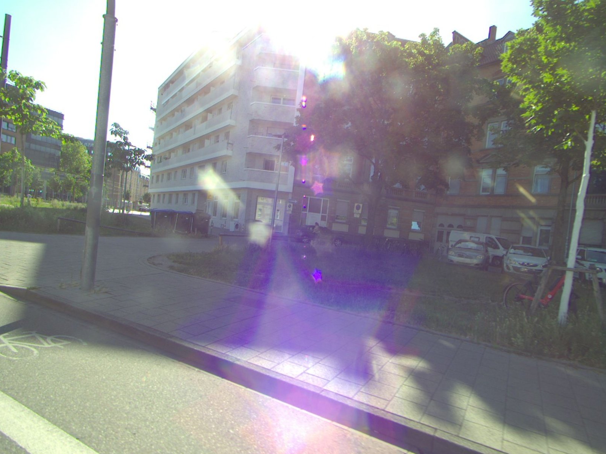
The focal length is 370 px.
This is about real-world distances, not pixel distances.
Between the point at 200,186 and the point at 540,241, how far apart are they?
3323 centimetres

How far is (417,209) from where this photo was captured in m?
34.2

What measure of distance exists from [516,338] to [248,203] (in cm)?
2940

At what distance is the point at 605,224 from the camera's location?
23968 mm

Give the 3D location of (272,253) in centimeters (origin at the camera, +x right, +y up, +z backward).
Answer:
(-120, -100, -1466)

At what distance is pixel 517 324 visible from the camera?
19.0 feet

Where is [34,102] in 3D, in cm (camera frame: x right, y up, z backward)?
(-1055, 470, -1482)

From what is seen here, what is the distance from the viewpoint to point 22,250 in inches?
377

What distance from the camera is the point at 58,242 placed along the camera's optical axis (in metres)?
11.8

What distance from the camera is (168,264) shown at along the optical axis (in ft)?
31.6

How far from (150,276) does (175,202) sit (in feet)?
156

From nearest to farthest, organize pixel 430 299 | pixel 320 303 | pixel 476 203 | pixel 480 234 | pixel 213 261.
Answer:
pixel 320 303 → pixel 430 299 → pixel 213 261 → pixel 480 234 → pixel 476 203

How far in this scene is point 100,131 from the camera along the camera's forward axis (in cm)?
595

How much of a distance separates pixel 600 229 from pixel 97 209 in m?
29.0

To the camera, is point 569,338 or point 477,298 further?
point 477,298

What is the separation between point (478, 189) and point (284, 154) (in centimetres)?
1989

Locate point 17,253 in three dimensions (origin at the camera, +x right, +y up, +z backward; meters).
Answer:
(-6.83, -0.62, -8.95)

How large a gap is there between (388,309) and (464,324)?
4.20 ft

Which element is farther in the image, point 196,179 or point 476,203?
point 196,179

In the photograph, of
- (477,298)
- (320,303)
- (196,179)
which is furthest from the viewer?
(196,179)

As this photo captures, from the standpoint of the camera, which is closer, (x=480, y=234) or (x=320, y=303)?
(x=320, y=303)

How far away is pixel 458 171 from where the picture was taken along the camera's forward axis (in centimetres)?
1563

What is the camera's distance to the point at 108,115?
6071mm
